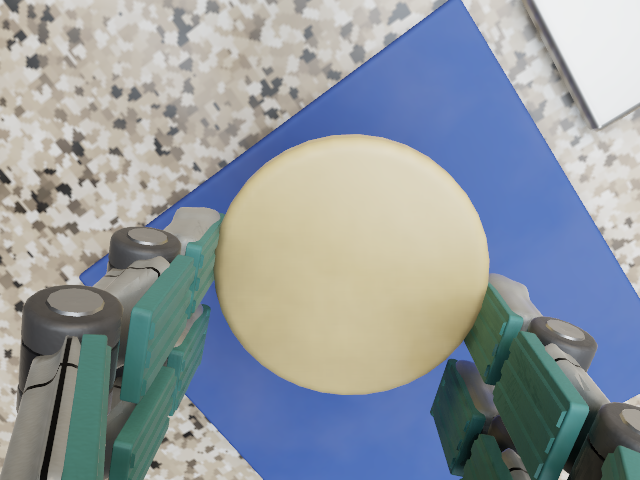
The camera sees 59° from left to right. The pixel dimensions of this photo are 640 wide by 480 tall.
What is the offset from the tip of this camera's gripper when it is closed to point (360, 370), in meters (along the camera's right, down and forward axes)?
(0.007, 0.007, 0.007)

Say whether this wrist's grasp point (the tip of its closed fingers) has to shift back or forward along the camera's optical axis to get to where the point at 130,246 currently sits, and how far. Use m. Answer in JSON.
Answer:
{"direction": "back", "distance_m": 0.030}

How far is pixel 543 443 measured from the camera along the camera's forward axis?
0.104 meters

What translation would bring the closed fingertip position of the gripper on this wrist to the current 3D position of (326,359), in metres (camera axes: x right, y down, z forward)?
(-0.002, 0.004, 0.007)

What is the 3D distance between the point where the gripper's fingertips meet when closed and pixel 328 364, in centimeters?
0.9

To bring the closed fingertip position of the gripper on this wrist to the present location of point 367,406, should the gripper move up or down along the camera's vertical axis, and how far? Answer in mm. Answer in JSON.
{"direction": "down", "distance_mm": 44}

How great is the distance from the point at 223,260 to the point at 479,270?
0.214ft

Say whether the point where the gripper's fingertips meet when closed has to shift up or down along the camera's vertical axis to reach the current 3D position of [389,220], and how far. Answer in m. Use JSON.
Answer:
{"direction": "up", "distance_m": 0.033}

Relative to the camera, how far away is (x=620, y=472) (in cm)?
8.5

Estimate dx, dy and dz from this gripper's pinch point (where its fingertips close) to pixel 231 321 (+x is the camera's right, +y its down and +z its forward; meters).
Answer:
(-0.027, -0.006, 0.004)

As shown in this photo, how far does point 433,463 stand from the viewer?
0.253m

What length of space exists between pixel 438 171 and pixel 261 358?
0.068 meters

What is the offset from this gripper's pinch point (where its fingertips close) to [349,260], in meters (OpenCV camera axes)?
(0.004, -0.023, -0.003)

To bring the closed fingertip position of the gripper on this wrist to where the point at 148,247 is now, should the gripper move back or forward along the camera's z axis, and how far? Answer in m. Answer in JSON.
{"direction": "back", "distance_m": 0.028}

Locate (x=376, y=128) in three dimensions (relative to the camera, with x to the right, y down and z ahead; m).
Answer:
(0.021, -0.041, 0.206)

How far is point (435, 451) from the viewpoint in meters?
0.251

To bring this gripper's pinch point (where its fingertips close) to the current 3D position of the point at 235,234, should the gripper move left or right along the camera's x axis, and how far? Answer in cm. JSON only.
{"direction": "left", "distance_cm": 2.5}

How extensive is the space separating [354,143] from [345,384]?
6.6 centimetres

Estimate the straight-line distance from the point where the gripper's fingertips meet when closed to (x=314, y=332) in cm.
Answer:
0.7

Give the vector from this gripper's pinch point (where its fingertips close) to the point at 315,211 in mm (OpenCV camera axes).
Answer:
(-5, -35, -7)
